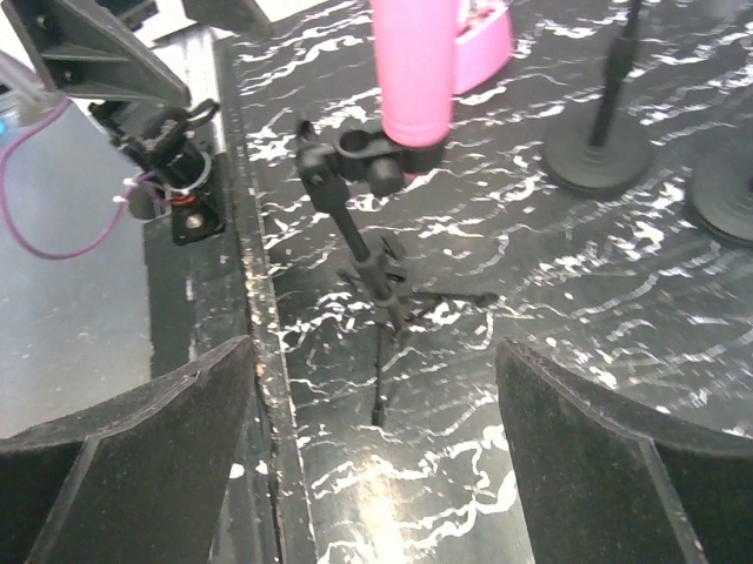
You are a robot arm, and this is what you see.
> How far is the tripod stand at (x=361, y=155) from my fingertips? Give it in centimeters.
10.5 cm
